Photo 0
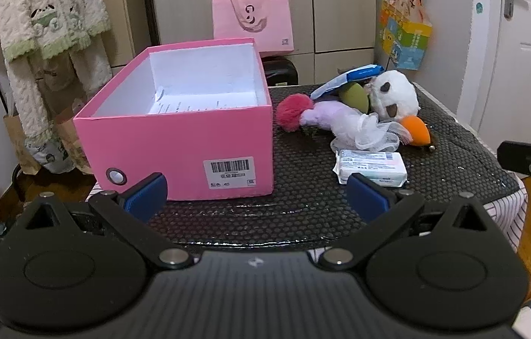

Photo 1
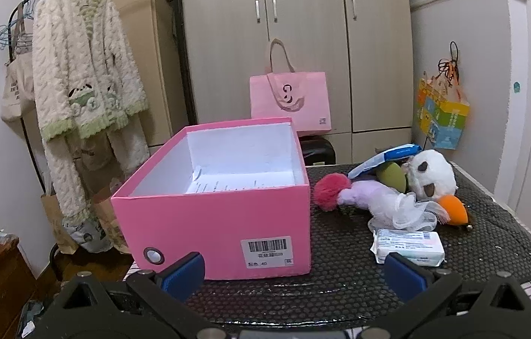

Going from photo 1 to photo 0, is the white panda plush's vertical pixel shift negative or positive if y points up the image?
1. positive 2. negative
1
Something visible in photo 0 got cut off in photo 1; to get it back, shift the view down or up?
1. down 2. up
1
